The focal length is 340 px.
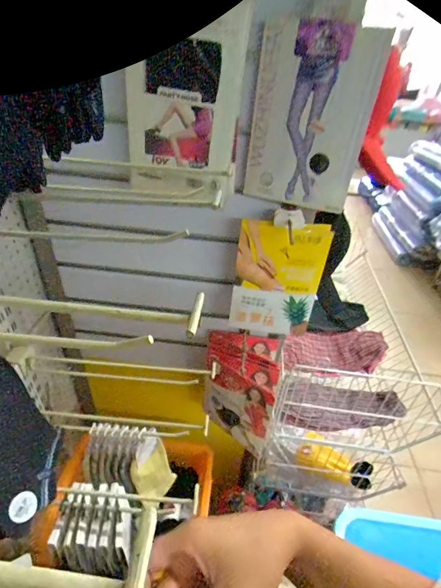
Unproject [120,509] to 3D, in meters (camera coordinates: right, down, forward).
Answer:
(-0.140, 0.304, 0.476)

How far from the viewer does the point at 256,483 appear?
1.150 m

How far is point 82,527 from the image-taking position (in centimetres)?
46.0

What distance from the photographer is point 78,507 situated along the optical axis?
474 millimetres

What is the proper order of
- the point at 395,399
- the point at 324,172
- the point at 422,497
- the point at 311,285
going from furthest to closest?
the point at 422,497 > the point at 395,399 > the point at 311,285 > the point at 324,172

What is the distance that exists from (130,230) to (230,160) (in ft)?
0.946

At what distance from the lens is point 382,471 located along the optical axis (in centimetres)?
106.3

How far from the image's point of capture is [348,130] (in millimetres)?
490

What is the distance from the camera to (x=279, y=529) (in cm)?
28.9

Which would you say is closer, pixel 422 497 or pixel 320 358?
pixel 320 358

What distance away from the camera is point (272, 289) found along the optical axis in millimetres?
659

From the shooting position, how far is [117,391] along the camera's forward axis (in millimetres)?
1013

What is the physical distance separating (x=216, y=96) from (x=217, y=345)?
1.642 ft

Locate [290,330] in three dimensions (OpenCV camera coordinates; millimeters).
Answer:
(149, 77, 714)

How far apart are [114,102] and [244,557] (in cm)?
65.5

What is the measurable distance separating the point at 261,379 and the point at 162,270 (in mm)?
328

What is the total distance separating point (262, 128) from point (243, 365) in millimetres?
458

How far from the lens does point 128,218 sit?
0.709 meters

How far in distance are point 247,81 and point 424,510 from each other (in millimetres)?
2006

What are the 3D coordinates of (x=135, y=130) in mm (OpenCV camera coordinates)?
(-127, -246, 507)

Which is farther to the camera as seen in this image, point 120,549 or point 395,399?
point 395,399

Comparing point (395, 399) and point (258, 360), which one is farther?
point (395, 399)

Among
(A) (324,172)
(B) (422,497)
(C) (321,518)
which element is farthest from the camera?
(B) (422,497)
